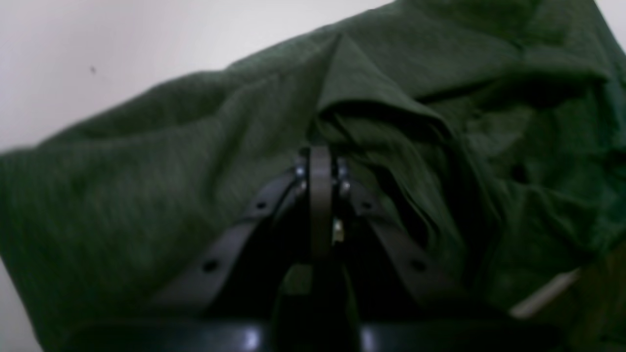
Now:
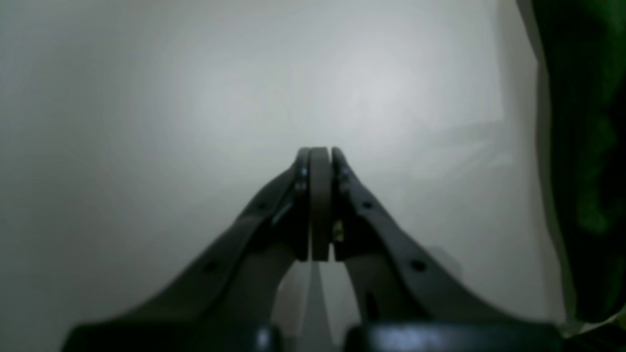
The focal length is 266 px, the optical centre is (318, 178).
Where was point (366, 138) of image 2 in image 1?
out of view
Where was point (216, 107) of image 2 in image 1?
out of view
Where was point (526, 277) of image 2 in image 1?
out of view
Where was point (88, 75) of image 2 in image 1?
out of view
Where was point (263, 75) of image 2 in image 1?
out of view
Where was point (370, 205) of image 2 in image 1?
on the gripper
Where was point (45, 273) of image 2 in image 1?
out of view
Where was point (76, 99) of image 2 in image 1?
out of view
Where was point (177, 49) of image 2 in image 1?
out of view
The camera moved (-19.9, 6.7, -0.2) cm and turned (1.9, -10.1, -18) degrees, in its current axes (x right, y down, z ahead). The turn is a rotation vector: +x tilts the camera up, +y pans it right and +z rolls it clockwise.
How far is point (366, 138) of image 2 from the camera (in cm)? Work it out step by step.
Same point in image 1: out of view, so can't triangulate
Estimated depth ~ 14.3 cm
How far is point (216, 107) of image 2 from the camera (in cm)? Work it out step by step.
Same point in image 1: out of view, so can't triangulate
Estimated depth ~ 14.4 cm
